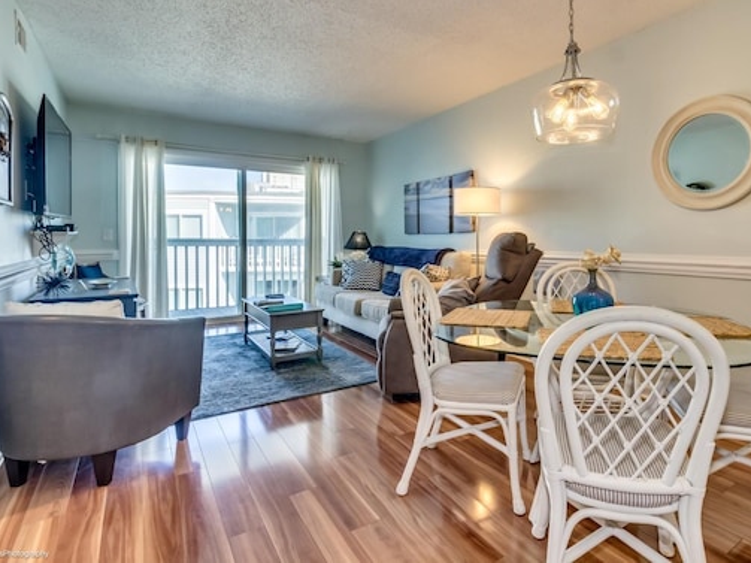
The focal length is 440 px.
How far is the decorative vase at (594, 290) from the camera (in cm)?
188.2
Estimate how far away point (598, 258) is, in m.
1.959
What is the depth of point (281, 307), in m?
3.615
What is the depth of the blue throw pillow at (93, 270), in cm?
387.3
